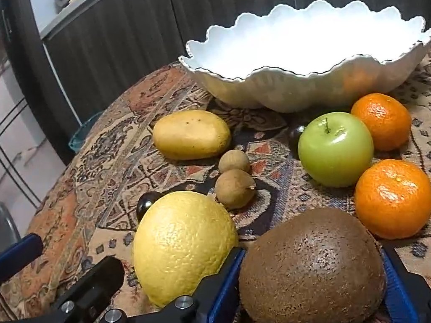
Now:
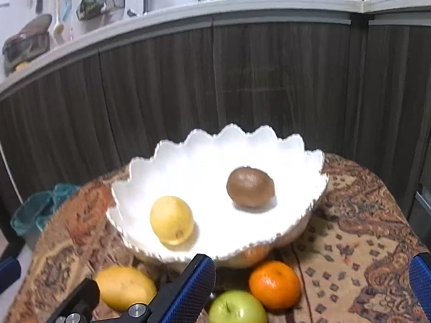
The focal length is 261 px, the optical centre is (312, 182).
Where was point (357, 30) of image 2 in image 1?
out of view
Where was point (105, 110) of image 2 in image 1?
[173, 18]
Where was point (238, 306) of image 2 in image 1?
[340, 124]
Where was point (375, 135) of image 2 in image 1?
out of view
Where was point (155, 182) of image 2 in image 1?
[235, 48]
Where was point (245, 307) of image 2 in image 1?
[348, 125]
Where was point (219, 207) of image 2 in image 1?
[307, 66]
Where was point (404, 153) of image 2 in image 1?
out of view
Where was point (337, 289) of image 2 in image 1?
out of view
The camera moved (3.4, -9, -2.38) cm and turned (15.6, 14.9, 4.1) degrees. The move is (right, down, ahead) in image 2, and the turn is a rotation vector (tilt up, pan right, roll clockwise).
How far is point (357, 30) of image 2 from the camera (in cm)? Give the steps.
Same point in image 1: out of view, so can't triangulate
Depth ≈ 66.8 cm
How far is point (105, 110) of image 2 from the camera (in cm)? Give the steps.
Same point in image 1: (173, 18)
Lens distortion: too large to triangulate
Depth ≈ 63.5 cm
